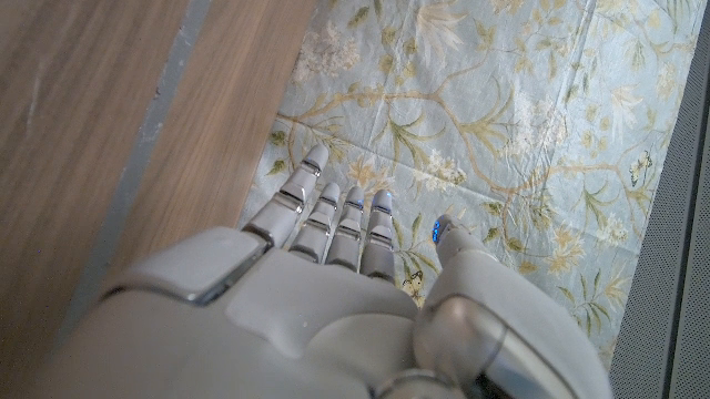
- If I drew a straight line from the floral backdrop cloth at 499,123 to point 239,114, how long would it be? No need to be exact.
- 45 cm
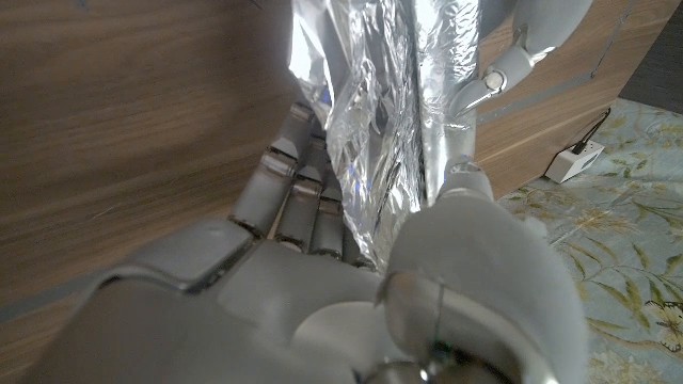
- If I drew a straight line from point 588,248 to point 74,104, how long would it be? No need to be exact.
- 74 cm
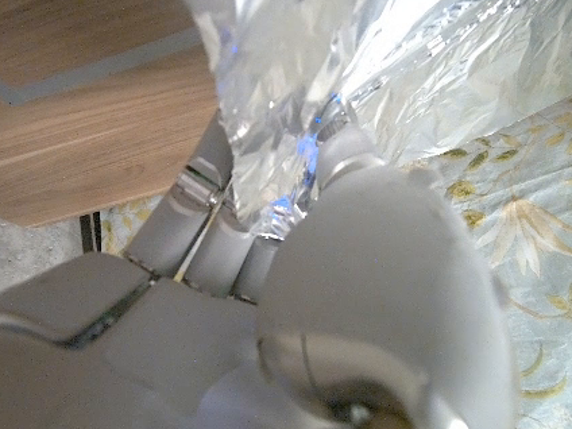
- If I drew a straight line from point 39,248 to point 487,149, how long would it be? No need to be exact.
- 83 cm
